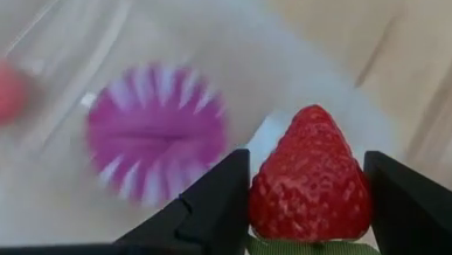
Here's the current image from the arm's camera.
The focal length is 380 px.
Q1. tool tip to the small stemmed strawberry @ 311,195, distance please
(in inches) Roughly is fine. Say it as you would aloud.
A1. One inch.

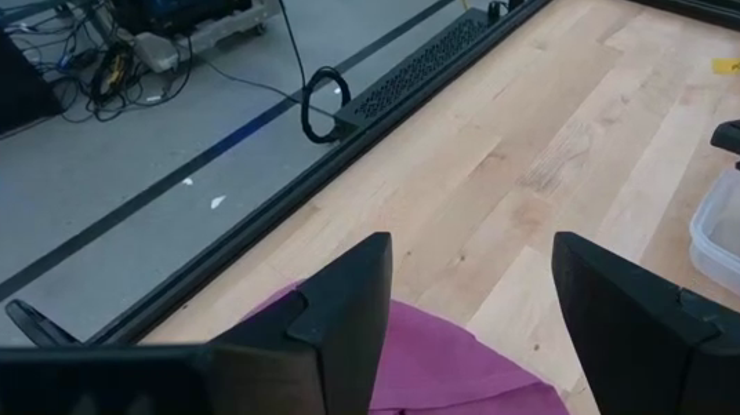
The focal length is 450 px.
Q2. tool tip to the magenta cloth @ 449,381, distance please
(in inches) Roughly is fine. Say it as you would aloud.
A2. Ten inches.

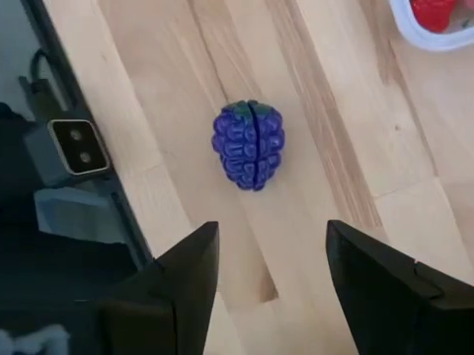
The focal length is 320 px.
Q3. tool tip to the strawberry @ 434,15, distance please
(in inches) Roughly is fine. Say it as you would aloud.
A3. Seven inches.

